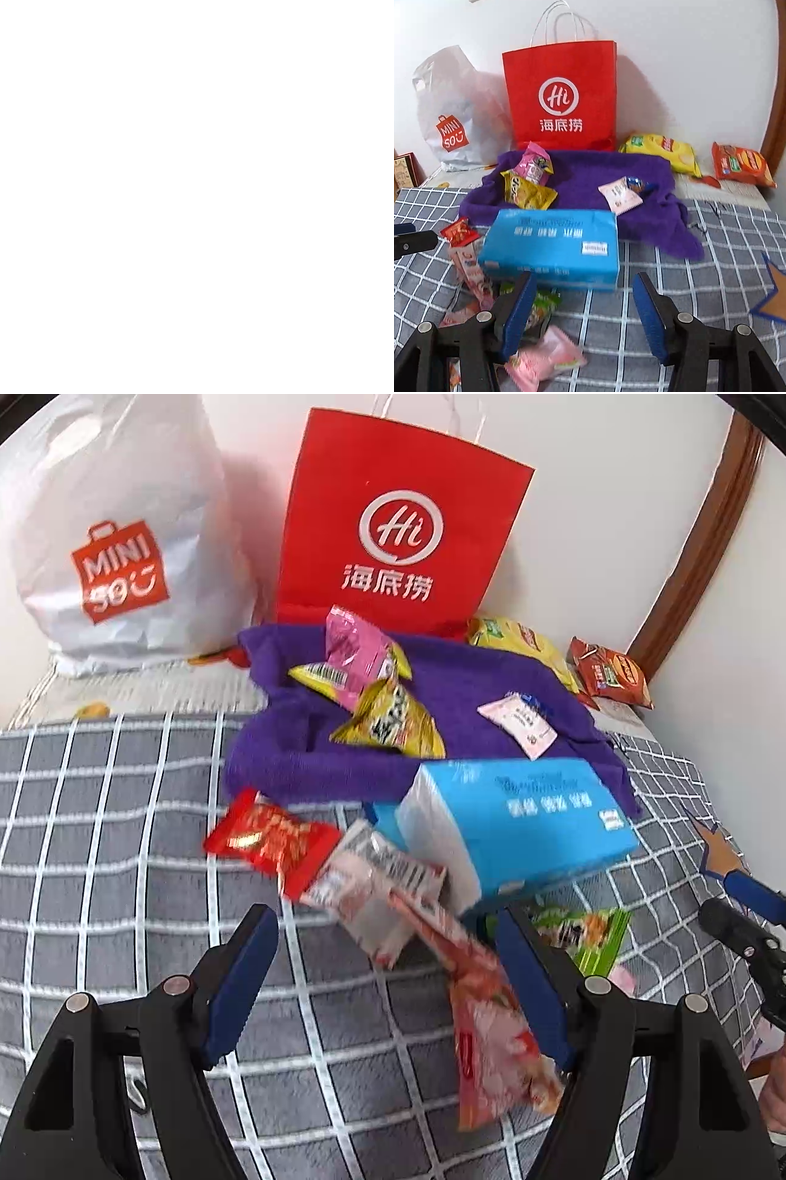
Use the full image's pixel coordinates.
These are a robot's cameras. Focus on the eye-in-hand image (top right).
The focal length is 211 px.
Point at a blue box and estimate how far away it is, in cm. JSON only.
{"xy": [552, 247], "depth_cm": 21.6}
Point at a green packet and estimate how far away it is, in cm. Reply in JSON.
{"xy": [543, 305], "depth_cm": 21.0}
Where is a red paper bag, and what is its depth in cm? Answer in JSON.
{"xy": [561, 96], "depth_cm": 36.6}
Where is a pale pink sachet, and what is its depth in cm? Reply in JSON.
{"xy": [620, 194], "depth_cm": 33.4}
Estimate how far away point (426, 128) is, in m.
0.393
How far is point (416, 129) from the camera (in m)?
0.544
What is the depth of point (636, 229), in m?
0.275
